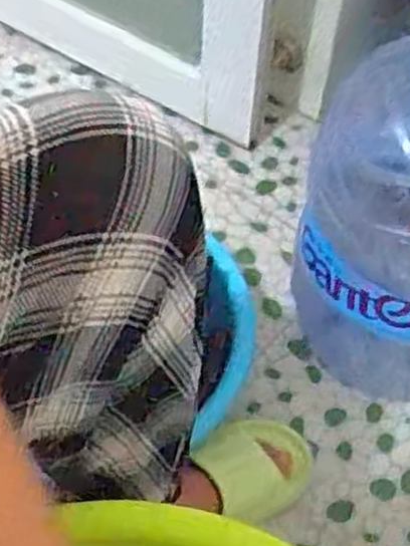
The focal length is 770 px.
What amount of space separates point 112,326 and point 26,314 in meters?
0.050

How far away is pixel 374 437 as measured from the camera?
0.821 meters

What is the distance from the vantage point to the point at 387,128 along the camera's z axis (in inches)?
29.83

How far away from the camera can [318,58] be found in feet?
3.529

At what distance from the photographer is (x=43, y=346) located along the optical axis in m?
0.388

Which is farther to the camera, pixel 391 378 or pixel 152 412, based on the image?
pixel 391 378

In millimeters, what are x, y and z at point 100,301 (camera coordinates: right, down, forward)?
(-53, 15, 393)

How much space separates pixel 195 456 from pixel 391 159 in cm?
36.4

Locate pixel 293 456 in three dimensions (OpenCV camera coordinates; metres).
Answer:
(0.091, 0.188, 0.767)

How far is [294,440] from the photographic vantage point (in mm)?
774

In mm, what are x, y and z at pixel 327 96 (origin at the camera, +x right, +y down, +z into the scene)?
(174, -249, 1099)

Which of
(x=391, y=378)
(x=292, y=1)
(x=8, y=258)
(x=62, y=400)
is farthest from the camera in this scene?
(x=292, y=1)

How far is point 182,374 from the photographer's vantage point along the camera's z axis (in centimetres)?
47.9

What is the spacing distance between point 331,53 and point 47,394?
2.606 feet

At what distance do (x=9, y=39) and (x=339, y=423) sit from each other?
0.800m

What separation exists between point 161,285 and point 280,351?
0.484 metres

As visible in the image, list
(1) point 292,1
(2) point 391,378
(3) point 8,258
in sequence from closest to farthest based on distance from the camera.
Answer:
(3) point 8,258 → (2) point 391,378 → (1) point 292,1

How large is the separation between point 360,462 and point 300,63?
0.584m

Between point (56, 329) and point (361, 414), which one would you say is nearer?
point (56, 329)

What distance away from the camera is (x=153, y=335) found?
1.423 ft

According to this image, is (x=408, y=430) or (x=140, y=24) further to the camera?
(x=140, y=24)

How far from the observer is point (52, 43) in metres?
1.170

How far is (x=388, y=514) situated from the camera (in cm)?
76.4
